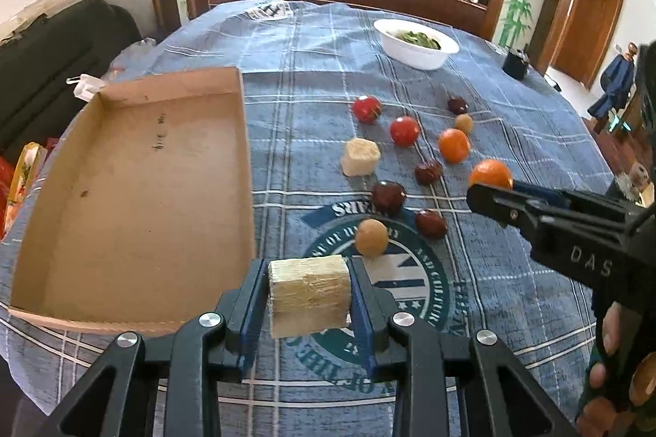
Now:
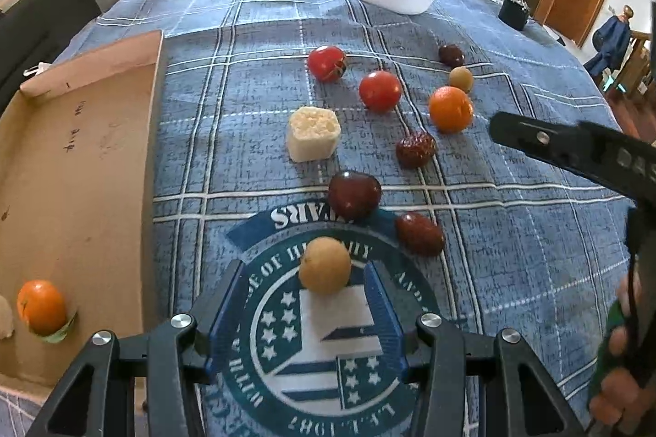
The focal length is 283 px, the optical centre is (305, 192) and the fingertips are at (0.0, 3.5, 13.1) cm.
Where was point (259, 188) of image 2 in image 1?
[323, 190]
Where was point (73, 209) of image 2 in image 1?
[169, 194]
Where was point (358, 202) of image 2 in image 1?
[391, 202]
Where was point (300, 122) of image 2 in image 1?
[353, 148]
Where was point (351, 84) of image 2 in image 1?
[383, 125]
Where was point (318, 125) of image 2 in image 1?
[365, 150]
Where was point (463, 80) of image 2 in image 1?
[465, 124]
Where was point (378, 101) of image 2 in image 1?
[403, 138]
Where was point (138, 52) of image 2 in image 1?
[214, 82]
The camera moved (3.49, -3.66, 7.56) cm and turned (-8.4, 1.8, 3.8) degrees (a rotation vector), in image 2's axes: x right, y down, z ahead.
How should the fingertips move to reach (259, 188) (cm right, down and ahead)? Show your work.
Match in image 1: (323, 190)
Lens distortion: small
Corrected for the turn = (323, 190) rotated by (8.4, -1.8, -3.8) degrees = (313, 147)
Shift in x = 313 - 259 = 54 px
Pixels from centre = 313 - 305 = 8 px
Depth = (focal length * move right - pixels from centre * move ahead) / shift = (283 * 3.49 - 8 * 7.56) / 54 = (987.67 - 60.48) / 54 = 927.19 / 54 = 17.2 cm
Right of the camera = (x - centre x) * depth / focal length = (259 - 305) * 17.2 / 283 = -2.8 cm
Down from the camera = (y - centre y) * depth / focal length = (188 - 192) * 17.2 / 283 = -0.2 cm
Offset = (right, down, depth) - fingertips = (-2.8, -0.2, 17.2) - (0.0, 3.5, 13.1) = (-2.8, -3.7, 4.1) cm
Between the fingers? no
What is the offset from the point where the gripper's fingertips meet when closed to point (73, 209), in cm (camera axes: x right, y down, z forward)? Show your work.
Match in image 1: (169, 194)
Lens distortion: too large to triangulate
Depth by eye ≈ 15.2 cm
Right of the camera ≈ -16.6 cm
Down from the camera ≈ 1.2 cm
Offset = (right, down, depth) - fingertips = (-16.6, 1.2, 15.2) - (0.0, 3.5, 13.1) = (-16.6, -2.3, 2.1) cm
Between the fingers? no
